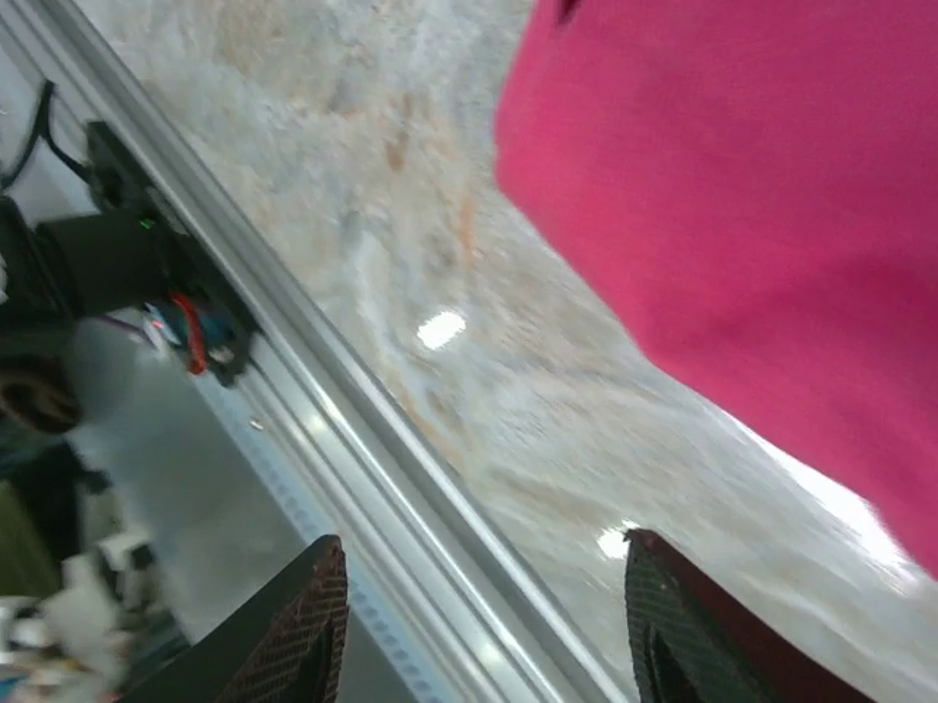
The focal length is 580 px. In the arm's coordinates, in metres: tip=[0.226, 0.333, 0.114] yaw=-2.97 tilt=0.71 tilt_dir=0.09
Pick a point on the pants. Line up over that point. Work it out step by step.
Pants: pixel (746, 176)
Spot straight below the gripper: (709, 369)
Gap right in the picture: about 0.001 m
Gap up in the picture: about 0.054 m
Picture right, in the arm's axes = (cos(yaw), sin(yaw)) = (cos(-2.97), sin(-2.97)) = (-0.985, -0.171)
Picture up, in the arm's axes = (-sin(yaw), cos(yaw)) = (0.171, -0.985)
Move = gap right * picture right + gap up * picture up = 0.001 * (-0.985, -0.171) + 0.054 * (0.171, -0.985) = (0.008, -0.053) m
New position = tip + move = (0.226, 0.333) + (0.008, -0.053) = (0.234, 0.280) m
Distance to move = sqrt(0.008^2 + (-0.053)^2) = 0.054 m
Lined up already (within 0.02 m)? 0.054 >= 0.02, so no
